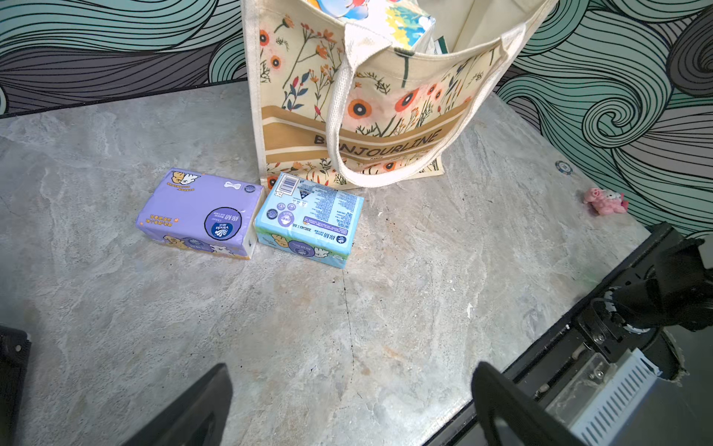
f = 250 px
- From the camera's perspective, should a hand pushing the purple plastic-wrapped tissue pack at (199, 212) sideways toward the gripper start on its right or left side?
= left
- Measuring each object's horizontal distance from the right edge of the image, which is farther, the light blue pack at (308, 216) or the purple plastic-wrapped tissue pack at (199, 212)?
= the purple plastic-wrapped tissue pack
